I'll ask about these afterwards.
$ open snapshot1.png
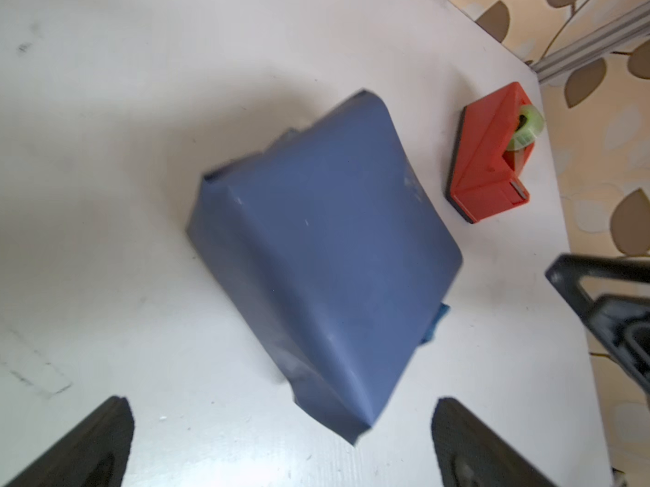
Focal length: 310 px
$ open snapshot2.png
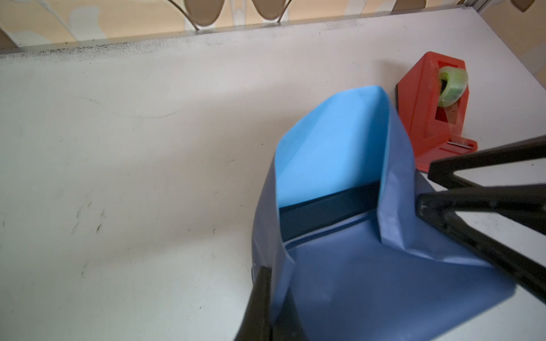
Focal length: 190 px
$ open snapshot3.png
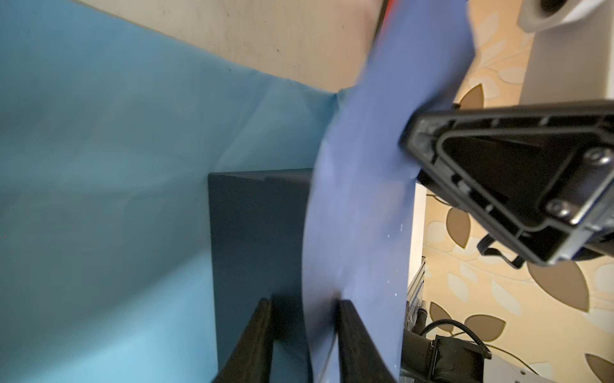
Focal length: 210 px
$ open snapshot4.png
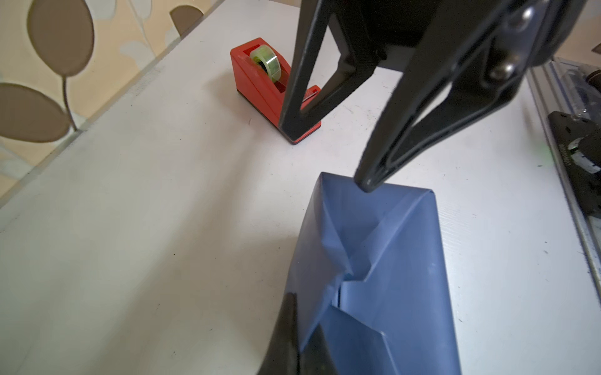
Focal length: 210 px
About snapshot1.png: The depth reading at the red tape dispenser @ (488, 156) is 15 in.
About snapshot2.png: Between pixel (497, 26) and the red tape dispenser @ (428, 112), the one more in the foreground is the red tape dispenser @ (428, 112).
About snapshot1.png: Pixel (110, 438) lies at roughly 3 in from the camera.
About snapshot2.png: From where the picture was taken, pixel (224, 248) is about 9 in away.
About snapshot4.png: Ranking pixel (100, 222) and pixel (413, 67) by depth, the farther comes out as pixel (100, 222).
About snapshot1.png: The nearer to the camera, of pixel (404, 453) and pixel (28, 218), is pixel (28, 218).
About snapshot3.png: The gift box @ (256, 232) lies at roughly 4 in from the camera.
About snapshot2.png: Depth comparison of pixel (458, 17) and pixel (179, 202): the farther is pixel (458, 17).
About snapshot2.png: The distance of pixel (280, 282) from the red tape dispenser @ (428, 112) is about 12 in.
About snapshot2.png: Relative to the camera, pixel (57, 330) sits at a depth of 7 in.
